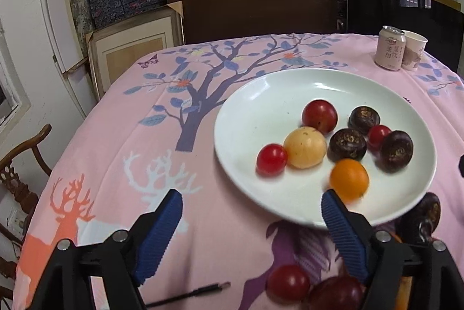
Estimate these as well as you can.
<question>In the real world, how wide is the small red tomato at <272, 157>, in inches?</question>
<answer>Around 1.1 in.</answer>
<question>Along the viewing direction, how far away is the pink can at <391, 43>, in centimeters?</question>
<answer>Around 34.8 cm.</answer>
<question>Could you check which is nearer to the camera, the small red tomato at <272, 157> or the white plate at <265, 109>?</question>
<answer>The small red tomato.</answer>
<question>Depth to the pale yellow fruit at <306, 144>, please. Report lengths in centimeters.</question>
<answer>Around 19.8 cm.</answer>
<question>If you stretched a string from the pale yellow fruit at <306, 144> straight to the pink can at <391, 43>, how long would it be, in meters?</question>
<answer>Around 0.350 m.</answer>
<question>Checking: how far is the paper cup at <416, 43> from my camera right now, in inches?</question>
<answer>Around 13.3 in.</answer>
